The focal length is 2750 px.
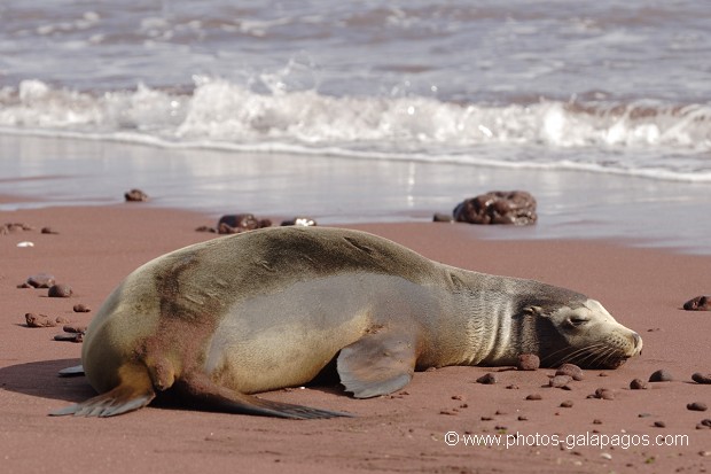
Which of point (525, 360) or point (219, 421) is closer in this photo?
point (219, 421)

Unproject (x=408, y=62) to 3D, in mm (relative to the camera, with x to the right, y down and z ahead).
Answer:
(775, -2532, 40000)

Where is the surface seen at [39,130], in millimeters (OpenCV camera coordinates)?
(-3894, -1315, 33937)

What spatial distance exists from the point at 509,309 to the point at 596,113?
1922 cm

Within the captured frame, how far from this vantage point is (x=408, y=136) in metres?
31.0

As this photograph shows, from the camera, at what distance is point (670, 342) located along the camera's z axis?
40.6 feet

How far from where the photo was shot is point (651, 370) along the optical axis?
11.5 meters

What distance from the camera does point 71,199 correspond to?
22016 millimetres

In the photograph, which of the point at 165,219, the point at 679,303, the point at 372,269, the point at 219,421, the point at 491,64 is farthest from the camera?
the point at 491,64

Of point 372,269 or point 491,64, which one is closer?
point 372,269

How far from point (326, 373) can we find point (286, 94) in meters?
23.9

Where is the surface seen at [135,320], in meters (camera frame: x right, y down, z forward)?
(-0.78, 0.30, 9.81)

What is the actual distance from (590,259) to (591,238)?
4.75 ft

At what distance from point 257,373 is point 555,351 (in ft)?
6.87

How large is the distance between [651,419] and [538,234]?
8.85 meters

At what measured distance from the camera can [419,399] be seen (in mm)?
10266

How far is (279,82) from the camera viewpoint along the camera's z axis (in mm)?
37156

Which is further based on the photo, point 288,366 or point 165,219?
point 165,219

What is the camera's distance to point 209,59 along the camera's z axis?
142 ft

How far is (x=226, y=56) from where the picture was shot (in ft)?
143

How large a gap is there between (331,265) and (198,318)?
0.99 meters

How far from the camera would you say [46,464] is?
811 cm

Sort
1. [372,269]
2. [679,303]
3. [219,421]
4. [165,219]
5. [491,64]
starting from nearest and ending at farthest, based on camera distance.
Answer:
[219,421] → [372,269] → [679,303] → [165,219] → [491,64]
